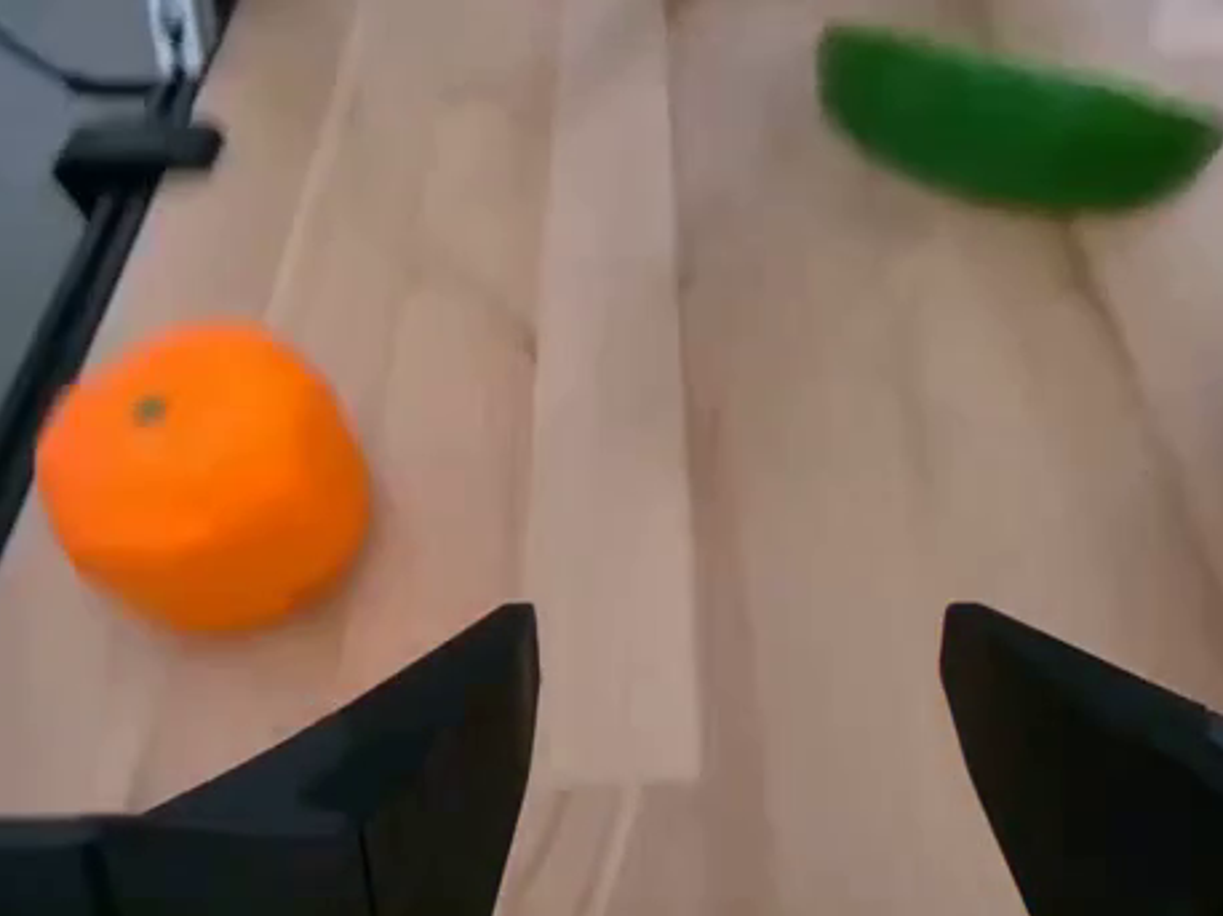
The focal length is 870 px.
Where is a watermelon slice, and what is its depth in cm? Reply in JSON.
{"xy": [1018, 121], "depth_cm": 27.4}
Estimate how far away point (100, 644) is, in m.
0.23
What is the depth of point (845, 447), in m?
0.26
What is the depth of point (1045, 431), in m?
0.26
